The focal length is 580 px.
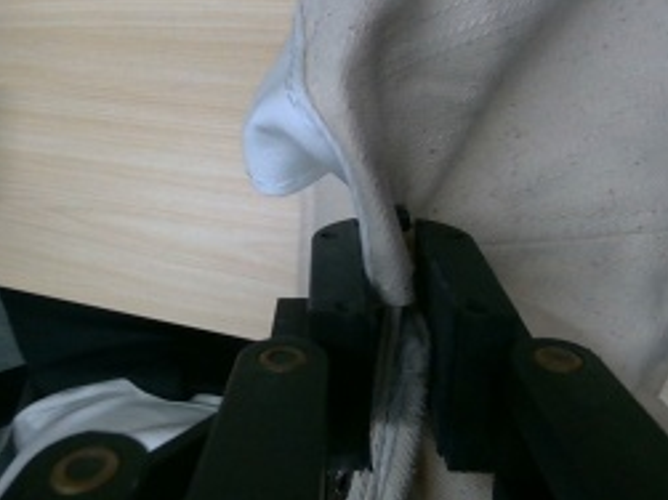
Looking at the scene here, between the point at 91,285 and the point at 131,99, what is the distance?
0.450 feet

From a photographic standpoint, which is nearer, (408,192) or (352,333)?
(352,333)

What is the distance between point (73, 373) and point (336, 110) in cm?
50.4

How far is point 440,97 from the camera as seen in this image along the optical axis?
109 millimetres

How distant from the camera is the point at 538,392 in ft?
0.21

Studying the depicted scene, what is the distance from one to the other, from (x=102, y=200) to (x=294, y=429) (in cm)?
36.4

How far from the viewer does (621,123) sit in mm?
127

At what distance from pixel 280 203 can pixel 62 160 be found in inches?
6.22

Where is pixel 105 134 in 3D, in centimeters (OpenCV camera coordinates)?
(-14.8, -7.5, 37.3)

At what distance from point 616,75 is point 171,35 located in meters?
0.28

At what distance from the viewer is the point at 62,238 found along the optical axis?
0.41 m

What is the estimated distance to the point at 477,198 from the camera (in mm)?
131

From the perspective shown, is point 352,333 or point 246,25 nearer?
point 352,333

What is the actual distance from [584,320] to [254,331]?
27.0 centimetres

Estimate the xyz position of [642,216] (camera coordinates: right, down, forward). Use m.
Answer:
(0.071, -0.008, 0.132)

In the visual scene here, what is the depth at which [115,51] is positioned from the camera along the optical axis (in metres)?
0.35

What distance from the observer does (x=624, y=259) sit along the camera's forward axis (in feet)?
0.45

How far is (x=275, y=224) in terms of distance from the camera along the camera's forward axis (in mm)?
357

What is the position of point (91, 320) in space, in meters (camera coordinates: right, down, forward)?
(-0.206, 0.060, 0.494)

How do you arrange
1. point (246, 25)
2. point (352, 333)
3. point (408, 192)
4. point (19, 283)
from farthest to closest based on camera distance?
point (19, 283) > point (246, 25) > point (408, 192) > point (352, 333)

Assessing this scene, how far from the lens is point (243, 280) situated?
0.38 m

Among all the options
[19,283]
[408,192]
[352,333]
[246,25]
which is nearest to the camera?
[352,333]

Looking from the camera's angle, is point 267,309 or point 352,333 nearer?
point 352,333
